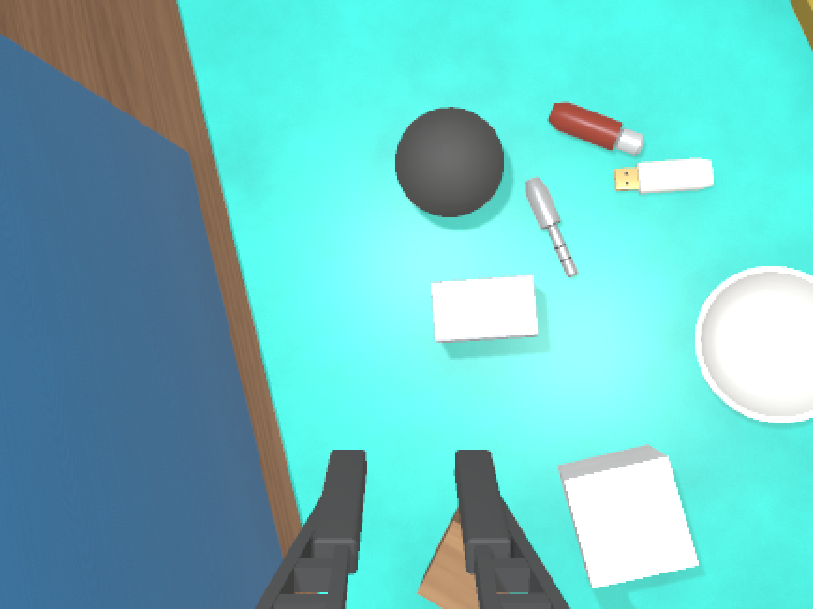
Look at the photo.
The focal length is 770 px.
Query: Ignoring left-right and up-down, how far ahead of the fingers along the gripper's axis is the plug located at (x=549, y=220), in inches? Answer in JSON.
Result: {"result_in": 9.8}
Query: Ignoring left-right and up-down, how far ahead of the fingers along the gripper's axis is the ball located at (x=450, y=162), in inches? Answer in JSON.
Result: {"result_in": 8.7}
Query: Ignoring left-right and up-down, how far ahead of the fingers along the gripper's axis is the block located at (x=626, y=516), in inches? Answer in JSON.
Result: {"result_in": 6.3}
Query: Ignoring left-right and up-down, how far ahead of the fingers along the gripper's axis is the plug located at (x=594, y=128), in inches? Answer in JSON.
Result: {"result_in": 10.2}
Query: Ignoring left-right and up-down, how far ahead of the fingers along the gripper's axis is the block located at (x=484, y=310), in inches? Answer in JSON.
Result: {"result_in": 8.1}
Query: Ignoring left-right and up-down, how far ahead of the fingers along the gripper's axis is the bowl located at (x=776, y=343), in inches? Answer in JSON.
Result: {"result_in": 8.6}
